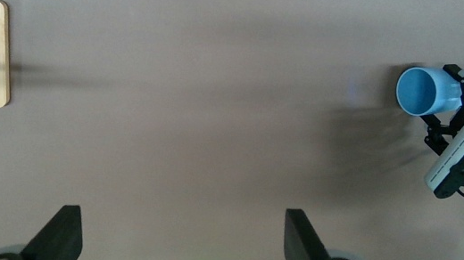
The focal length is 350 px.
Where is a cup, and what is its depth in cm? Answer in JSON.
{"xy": [427, 91], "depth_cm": 53.4}
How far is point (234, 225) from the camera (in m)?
0.642
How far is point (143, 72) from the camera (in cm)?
53.8
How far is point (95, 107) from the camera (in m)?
0.547
